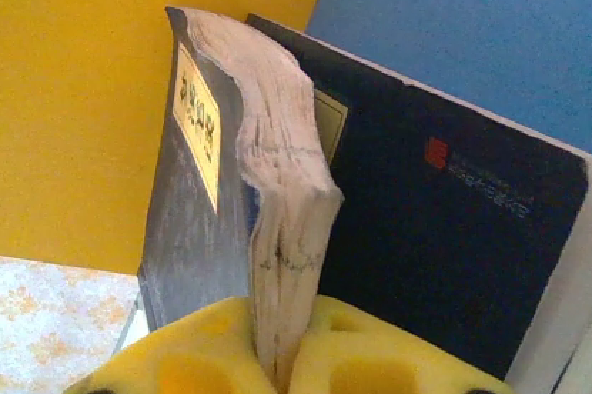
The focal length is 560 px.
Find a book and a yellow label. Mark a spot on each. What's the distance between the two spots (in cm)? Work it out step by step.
Book: at (246, 200), depth ~ 7.7 cm
Yellow label: at (331, 113), depth ~ 16.0 cm
Offset in the image plane ~ 2.2 cm
Depth offset = 16.0 - 7.7 = 8.3 cm
Distance = sqrt(offset in the image plane**2 + depth offset**2) = sqrt(2.2**2 + 8.3**2) = 8.6 cm
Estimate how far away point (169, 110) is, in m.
0.232
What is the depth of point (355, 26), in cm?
22.5
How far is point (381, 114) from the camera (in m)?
0.139
